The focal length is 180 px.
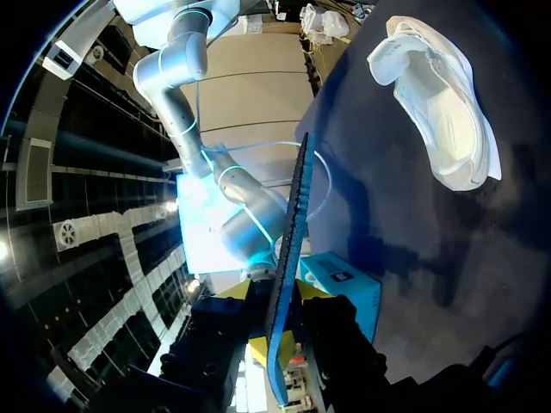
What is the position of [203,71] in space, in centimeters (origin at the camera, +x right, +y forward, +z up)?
(-16.6, 31.3, 32.9)

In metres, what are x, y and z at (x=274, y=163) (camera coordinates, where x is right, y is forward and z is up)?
(0.005, 2.122, 0.559)

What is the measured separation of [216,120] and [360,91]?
2023 millimetres

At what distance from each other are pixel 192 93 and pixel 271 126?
118.1cm

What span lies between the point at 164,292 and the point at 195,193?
4499mm

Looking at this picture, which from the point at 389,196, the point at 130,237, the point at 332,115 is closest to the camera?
the point at 389,196

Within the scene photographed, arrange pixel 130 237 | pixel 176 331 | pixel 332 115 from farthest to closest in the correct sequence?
pixel 176 331, pixel 130 237, pixel 332 115

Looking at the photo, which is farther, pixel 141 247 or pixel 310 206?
pixel 141 247

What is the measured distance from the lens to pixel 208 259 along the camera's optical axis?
168.2 cm

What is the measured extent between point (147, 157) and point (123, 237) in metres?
2.471

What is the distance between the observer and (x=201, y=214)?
1.689 metres

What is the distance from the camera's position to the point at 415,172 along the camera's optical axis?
0.828 feet

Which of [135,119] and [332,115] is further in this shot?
[135,119]

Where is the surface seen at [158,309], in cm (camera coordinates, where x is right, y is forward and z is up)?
(-329.4, 388.6, -282.5)

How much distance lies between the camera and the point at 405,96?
0.140 metres

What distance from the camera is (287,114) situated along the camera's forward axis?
2.065 metres

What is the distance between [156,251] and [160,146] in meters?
3.337

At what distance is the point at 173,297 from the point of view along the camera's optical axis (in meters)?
4.729

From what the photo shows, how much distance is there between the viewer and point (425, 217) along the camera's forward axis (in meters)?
0.240

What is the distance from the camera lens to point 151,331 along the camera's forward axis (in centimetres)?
323.8

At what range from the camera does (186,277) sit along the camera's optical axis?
224.65 inches

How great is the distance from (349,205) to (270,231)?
295mm

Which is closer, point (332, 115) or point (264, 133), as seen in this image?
point (332, 115)
